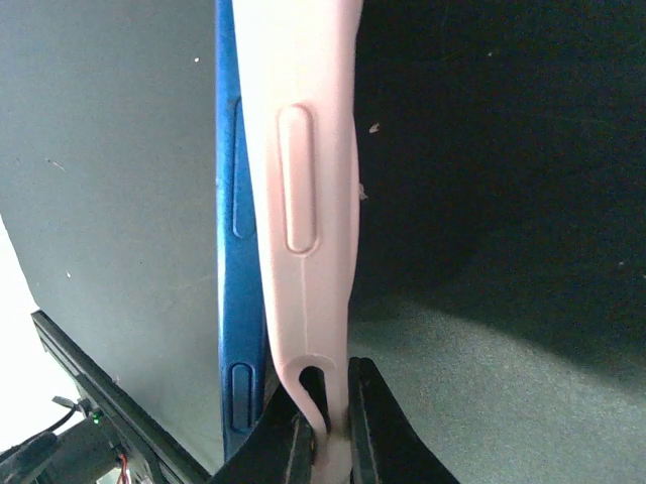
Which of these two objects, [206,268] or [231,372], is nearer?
[231,372]

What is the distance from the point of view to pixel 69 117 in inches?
9.54

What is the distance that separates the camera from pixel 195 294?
0.201 metres

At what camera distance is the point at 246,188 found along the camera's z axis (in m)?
0.060

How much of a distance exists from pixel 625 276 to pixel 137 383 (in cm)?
35.5

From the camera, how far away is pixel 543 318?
0.088 metres

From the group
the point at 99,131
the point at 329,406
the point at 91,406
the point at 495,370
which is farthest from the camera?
the point at 91,406

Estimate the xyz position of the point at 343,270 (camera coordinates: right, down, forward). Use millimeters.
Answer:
(3, 4, 54)

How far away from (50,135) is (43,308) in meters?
0.361

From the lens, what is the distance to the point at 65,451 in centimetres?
38.7

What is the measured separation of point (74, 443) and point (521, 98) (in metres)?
0.487

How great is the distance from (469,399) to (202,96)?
0.134 metres

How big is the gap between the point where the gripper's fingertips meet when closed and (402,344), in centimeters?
3.2

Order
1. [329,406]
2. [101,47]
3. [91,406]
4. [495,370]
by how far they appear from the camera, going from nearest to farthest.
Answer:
[329,406] < [495,370] < [101,47] < [91,406]

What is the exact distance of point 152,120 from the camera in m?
0.174

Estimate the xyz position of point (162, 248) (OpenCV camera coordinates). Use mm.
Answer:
(-84, 3, 211)

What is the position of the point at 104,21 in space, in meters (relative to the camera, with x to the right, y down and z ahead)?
(-0.096, -0.099, 0.174)

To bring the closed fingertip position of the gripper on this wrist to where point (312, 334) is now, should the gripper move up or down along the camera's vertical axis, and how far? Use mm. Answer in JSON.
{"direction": "up", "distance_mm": 20}

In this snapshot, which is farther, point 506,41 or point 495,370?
point 495,370

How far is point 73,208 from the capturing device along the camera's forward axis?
297 mm

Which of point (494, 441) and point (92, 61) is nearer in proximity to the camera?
point (494, 441)

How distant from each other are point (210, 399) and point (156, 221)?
0.365ft

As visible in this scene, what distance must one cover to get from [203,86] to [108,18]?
0.072 m

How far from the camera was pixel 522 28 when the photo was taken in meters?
0.073

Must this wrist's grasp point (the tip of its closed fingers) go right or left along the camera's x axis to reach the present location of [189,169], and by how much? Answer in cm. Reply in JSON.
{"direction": "left", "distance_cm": 5.8}

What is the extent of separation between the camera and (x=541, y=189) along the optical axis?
0.261ft

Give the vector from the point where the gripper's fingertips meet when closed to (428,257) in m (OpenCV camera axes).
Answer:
(0.026, -0.030, 0.007)
